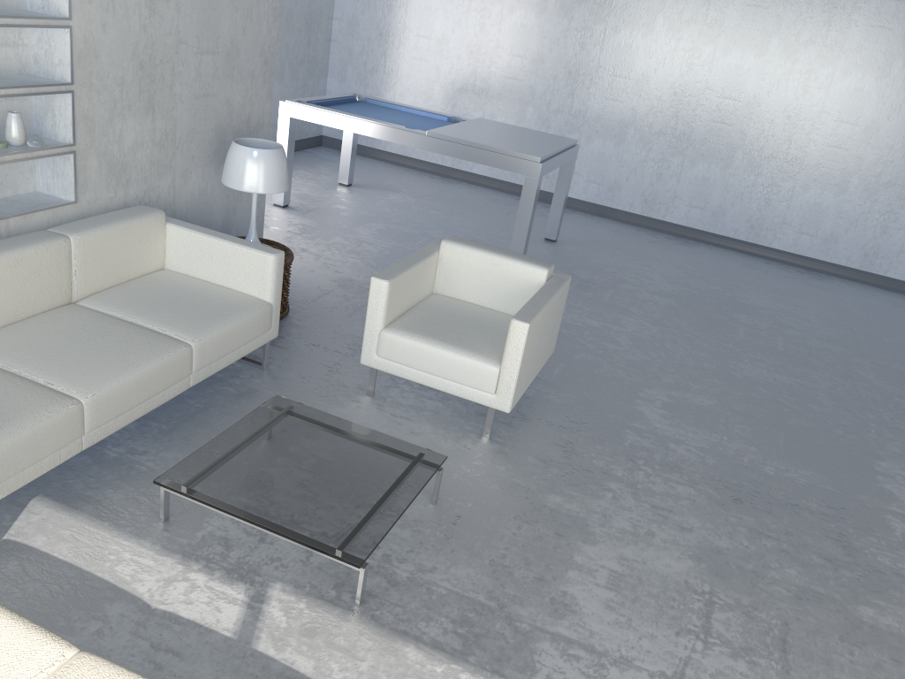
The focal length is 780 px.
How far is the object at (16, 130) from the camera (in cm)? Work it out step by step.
Opposite edges: (15, 111), (15, 146)
Real span ~ 14.1 cm
Apparent span = 146 - 111 = 35 px
Depth = focal length * real span / apparent span = 780 * 14.1 / 35 = 314.2 cm
